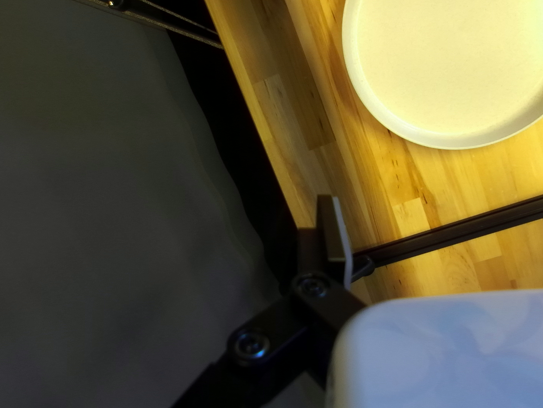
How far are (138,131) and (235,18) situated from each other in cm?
17.7

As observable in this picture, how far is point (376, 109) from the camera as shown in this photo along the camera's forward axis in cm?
44.2

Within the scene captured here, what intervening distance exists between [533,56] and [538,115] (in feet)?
0.204

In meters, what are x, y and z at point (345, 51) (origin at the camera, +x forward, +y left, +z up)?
(0.432, -0.079, 0.162)

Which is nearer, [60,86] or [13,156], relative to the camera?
[13,156]

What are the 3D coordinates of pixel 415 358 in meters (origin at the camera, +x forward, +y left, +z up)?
(0.067, -0.024, -0.026)

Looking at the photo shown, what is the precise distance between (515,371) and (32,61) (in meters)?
0.469

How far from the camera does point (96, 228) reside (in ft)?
1.329

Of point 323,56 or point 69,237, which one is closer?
point 69,237

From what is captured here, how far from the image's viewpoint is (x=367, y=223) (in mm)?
498

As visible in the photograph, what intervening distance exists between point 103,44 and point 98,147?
0.146 m

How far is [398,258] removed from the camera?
1.636 feet

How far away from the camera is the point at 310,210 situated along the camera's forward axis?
0.505m

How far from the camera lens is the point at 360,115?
46.4 centimetres

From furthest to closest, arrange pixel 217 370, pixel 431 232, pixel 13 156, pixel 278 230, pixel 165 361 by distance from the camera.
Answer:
pixel 278 230 → pixel 431 232 → pixel 165 361 → pixel 13 156 → pixel 217 370

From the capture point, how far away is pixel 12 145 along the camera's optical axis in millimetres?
360

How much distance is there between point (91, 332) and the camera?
14.31 inches

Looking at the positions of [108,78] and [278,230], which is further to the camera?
[278,230]

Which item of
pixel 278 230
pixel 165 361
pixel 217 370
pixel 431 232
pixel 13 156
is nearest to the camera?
pixel 217 370

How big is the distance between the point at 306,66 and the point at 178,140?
0.682 ft

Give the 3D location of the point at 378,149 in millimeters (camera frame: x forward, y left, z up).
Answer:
(471, -126, 64)

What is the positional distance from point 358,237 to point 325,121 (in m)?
0.149

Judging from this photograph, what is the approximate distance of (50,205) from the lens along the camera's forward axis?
37.1 cm
